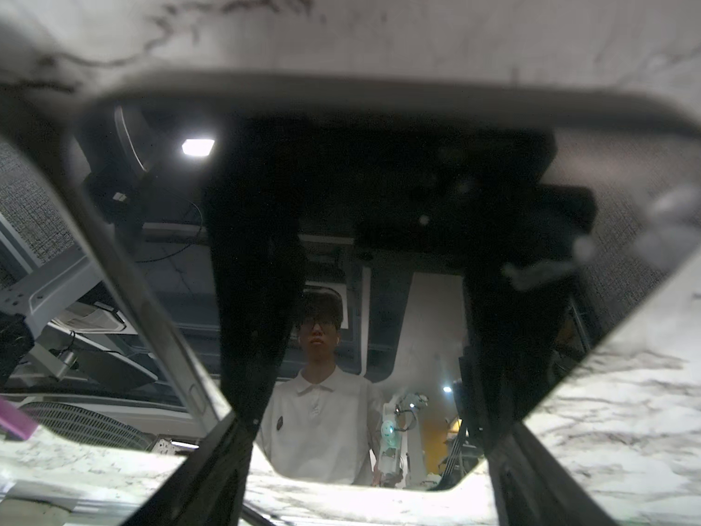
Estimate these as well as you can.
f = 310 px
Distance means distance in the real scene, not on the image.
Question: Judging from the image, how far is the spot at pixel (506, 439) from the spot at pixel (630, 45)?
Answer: around 83 mm

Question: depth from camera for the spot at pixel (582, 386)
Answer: around 98 mm

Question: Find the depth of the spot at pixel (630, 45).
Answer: around 42 mm

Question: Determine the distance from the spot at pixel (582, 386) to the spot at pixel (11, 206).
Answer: around 164 mm

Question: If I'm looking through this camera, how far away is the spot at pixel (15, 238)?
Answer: around 83 mm

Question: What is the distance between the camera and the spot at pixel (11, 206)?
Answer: around 76 mm

